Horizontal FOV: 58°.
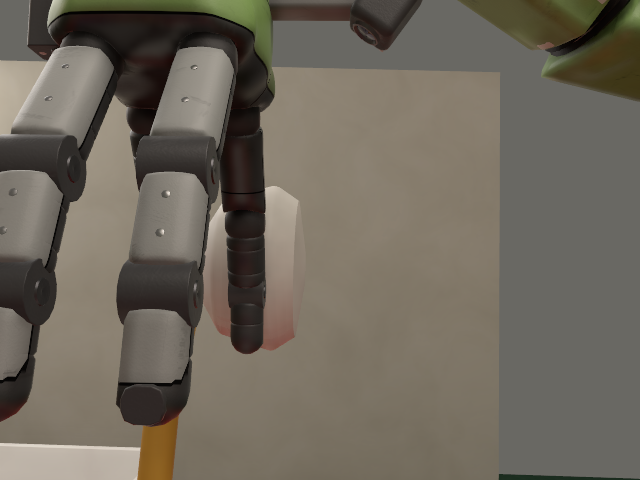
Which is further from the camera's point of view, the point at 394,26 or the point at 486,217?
the point at 486,217

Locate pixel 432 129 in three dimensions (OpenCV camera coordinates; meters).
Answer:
(0.475, -0.466, 2.446)

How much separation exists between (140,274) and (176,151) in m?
0.033

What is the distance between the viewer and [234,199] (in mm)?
251

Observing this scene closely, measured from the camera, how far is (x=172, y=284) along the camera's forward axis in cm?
12.9

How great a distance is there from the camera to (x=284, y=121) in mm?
2456

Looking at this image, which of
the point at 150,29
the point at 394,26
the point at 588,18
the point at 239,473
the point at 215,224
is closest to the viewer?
the point at 150,29

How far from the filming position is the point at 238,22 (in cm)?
17.7

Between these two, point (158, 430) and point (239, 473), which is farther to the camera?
point (239, 473)

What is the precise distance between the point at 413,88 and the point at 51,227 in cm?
245.1

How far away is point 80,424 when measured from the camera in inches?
93.04

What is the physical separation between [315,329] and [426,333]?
0.455 metres

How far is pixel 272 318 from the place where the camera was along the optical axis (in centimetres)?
34.1

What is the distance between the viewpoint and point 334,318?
2.386 metres

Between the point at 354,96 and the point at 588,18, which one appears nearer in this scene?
the point at 588,18

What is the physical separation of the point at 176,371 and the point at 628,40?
21.9 cm

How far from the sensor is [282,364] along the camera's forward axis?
2373 millimetres

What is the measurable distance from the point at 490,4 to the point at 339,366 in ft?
7.214

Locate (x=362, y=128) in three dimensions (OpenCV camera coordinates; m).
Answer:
(0.180, -0.471, 2.450)

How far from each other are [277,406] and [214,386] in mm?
270

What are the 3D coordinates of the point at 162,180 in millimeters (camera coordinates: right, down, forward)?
(-38, -14, 140)

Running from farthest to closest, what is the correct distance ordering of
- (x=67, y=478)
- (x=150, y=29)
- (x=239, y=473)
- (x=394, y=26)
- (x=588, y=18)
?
(x=239, y=473), (x=67, y=478), (x=588, y=18), (x=394, y=26), (x=150, y=29)

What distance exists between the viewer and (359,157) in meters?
2.440
